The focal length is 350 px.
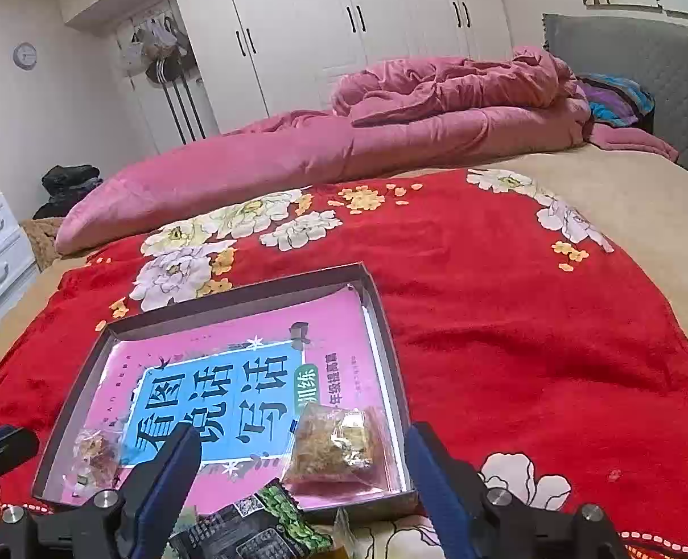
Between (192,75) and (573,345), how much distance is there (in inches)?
135.81

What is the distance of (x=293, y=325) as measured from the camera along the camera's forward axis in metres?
0.323

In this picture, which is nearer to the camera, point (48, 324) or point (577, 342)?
point (577, 342)

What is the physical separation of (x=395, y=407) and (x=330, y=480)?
0.219 ft

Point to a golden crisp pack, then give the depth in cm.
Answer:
(338, 444), 18.3 cm

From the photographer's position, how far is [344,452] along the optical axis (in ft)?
0.589

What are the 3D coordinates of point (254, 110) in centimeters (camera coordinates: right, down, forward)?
(-62.9, -130.3, 237.5)

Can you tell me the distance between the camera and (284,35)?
2074 millimetres

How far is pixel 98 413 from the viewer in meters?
0.262

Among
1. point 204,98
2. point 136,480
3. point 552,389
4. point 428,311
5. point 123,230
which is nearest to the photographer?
point 136,480

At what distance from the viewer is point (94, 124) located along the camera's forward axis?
2.155 metres

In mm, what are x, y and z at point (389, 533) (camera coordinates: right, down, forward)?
(30, 140, 157)

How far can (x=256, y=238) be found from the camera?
0.449 m

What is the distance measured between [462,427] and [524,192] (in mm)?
379

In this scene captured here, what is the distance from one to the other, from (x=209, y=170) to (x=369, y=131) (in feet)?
1.091

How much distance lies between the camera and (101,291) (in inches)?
18.43

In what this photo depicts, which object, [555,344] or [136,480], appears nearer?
[136,480]

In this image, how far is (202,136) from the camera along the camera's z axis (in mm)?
2974
